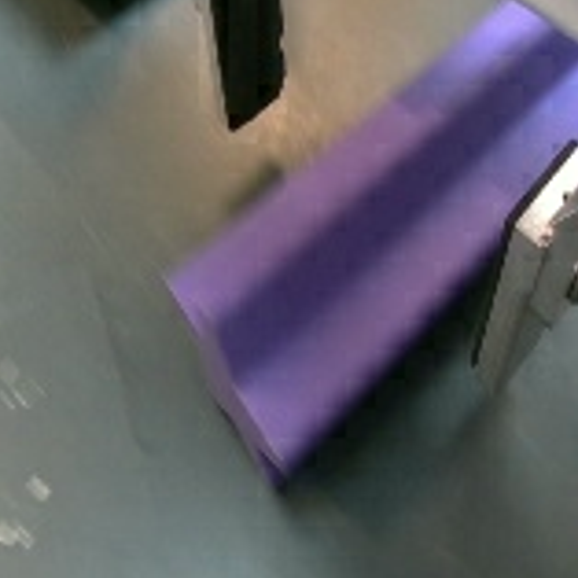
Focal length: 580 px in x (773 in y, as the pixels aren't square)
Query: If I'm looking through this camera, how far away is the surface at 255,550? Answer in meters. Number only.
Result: 0.129
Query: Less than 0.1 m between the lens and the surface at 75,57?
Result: no
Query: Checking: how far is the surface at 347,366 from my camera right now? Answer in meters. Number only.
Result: 0.117
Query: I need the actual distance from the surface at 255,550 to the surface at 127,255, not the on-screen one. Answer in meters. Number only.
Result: 0.075
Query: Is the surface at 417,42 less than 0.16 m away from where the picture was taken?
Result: no
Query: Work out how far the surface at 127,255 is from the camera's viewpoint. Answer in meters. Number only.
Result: 0.169
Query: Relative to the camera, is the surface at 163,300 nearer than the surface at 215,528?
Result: no
